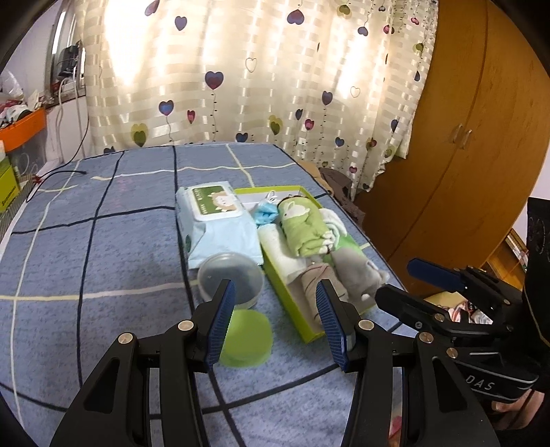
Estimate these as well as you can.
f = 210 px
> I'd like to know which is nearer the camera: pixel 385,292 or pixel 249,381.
That would be pixel 385,292.
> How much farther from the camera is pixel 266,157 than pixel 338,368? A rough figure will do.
Looks like 38 centimeters.
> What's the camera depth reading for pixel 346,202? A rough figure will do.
I'd say 93 centimeters.
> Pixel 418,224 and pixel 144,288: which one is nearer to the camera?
Going with pixel 144,288.
